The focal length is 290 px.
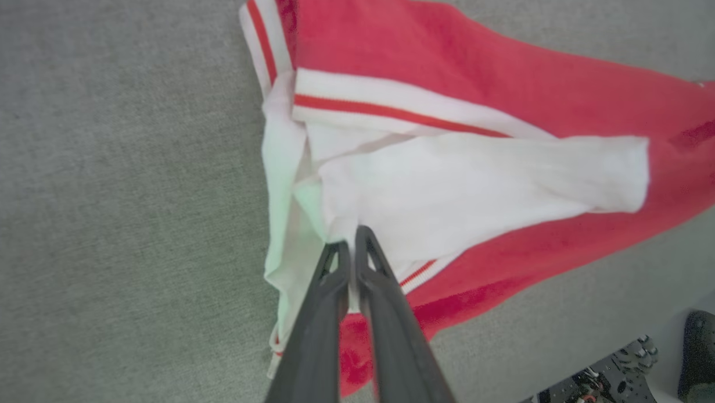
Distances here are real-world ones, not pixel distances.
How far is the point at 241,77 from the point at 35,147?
0.091 metres

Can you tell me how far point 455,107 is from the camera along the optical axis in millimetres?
136

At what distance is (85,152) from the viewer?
0.364 ft

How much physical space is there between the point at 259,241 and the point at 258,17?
0.309ft

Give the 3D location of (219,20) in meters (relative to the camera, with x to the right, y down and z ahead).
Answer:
(-0.059, -0.077, 0.115)

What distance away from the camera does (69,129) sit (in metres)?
0.110

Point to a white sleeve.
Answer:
(448,188)

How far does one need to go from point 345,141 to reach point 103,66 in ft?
0.348

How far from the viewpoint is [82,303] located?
11.4cm

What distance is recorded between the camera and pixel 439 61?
132 millimetres

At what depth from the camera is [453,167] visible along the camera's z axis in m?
0.139

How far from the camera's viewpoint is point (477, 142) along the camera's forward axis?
0.139 m

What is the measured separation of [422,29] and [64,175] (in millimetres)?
169

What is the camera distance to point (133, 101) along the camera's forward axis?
11.2 centimetres

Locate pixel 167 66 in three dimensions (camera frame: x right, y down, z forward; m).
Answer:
(-0.080, -0.057, 0.113)
